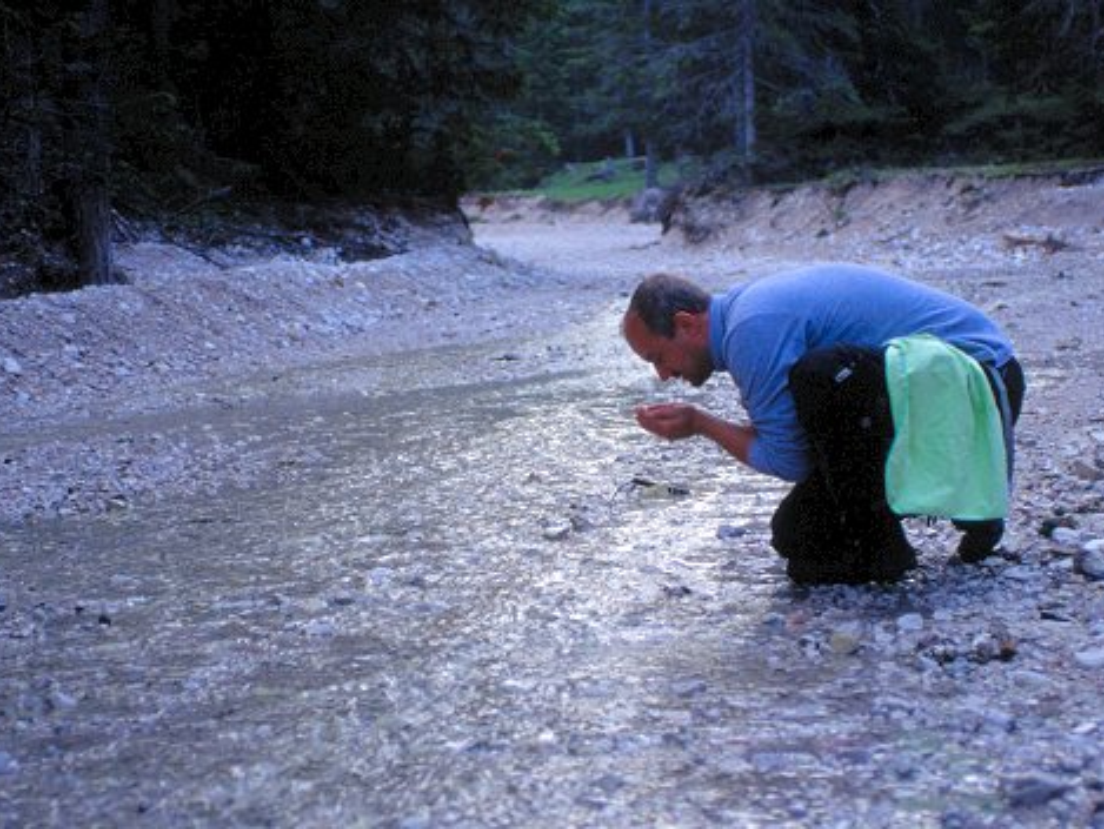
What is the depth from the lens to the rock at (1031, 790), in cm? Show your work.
Edge pixels: (1002, 796), (1069, 785)
Actual size parallel to the image plane: about 14.7 cm
Size in pixels = sqrt((1069 - 1002)^2 + (796 - 785)^2) = 68 px
Focal length: about 1280 px
Distance = focal length * actual size / size in pixels = 1280 * 14.7 / 68 = 276.7 cm
